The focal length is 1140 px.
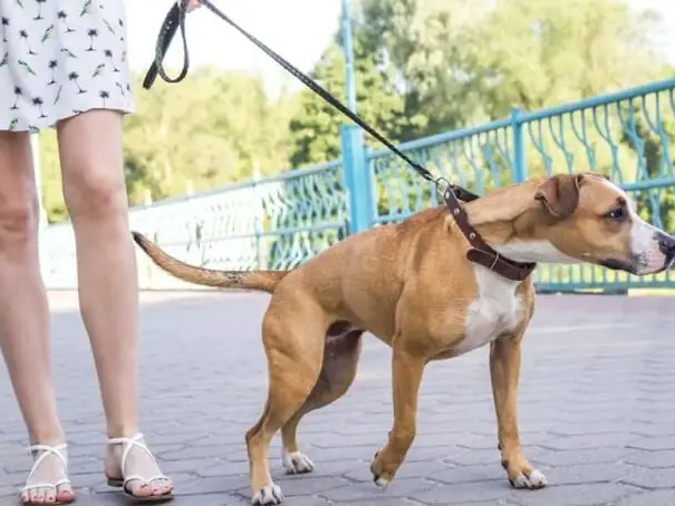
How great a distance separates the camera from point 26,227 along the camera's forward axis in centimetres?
353

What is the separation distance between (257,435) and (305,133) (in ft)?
139

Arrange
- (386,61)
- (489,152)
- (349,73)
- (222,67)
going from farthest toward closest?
(222,67) → (386,61) → (349,73) → (489,152)

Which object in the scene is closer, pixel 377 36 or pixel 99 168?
pixel 99 168

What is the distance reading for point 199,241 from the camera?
23.5m

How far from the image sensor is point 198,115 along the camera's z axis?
56.8 m

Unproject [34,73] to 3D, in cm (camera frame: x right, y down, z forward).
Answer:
(-90, -53, 339)

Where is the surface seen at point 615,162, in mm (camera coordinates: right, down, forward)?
(2814, -921, 11439)

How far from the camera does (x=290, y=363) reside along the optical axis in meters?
3.19

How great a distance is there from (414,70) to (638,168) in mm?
38372

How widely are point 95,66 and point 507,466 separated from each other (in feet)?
5.48

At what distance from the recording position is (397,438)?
3076mm

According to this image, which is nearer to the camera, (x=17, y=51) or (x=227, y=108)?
(x=17, y=51)

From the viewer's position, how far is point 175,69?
4403 centimetres

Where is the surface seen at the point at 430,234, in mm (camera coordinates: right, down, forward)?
(256, -51, 3138)

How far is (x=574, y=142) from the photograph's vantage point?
15.5 metres

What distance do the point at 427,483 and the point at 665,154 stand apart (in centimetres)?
838

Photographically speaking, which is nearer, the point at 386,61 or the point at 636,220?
the point at 636,220

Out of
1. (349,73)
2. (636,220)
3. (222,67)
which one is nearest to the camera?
(636,220)

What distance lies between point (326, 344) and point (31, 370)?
92 centimetres

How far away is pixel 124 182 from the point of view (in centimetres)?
348

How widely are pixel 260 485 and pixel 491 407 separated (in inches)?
72.3

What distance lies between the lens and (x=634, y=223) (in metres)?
2.98
